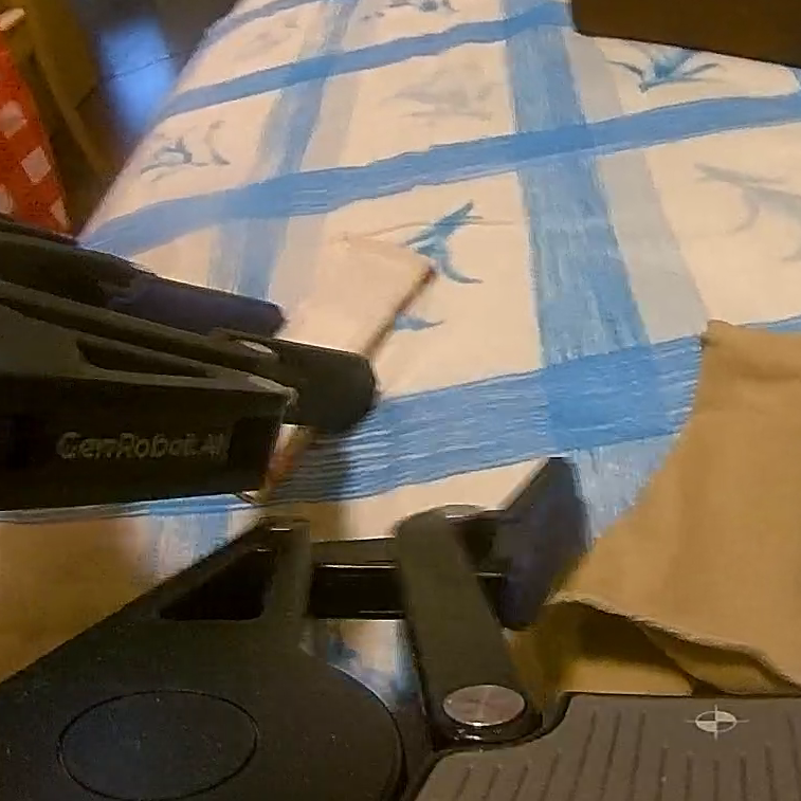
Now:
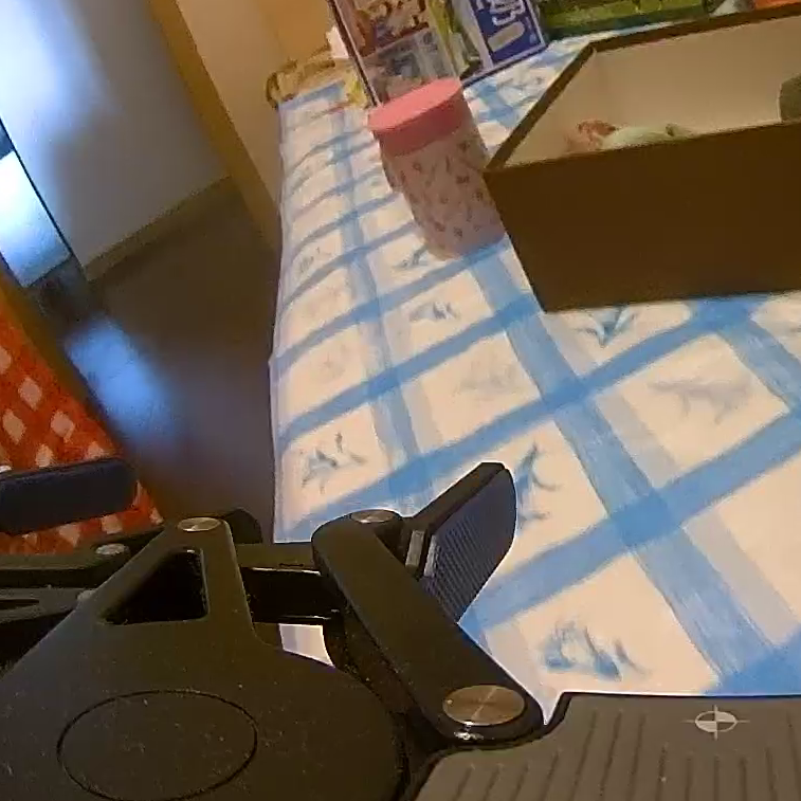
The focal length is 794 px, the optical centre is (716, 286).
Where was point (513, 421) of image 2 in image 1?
[455, 158]
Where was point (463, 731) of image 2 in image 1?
on the gripper
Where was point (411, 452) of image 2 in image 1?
[289, 164]
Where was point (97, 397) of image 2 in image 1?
[104, 90]
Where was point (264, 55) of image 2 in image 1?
out of view
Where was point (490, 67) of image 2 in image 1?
out of view
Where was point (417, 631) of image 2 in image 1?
on the gripper
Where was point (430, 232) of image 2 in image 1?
out of view
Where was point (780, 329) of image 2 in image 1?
out of view
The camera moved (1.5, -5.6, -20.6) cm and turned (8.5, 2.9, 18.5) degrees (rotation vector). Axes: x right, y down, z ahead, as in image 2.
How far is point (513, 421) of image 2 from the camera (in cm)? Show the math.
Same point in image 1: (455, 158)
Lens distortion: too large to triangulate
Depth ≈ 47.4 cm
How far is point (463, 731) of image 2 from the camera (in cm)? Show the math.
Same point in image 1: it moves with the camera, so can't triangulate
Depth ≈ 5.7 cm
